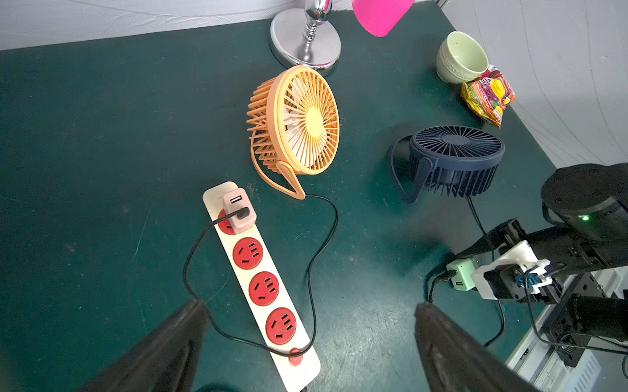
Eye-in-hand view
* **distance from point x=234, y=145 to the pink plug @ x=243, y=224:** 151 millimeters.
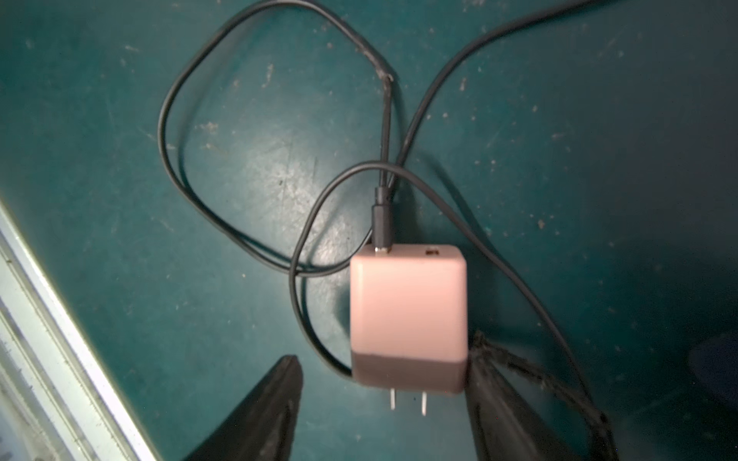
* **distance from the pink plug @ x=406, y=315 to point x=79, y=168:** 184 millimeters.
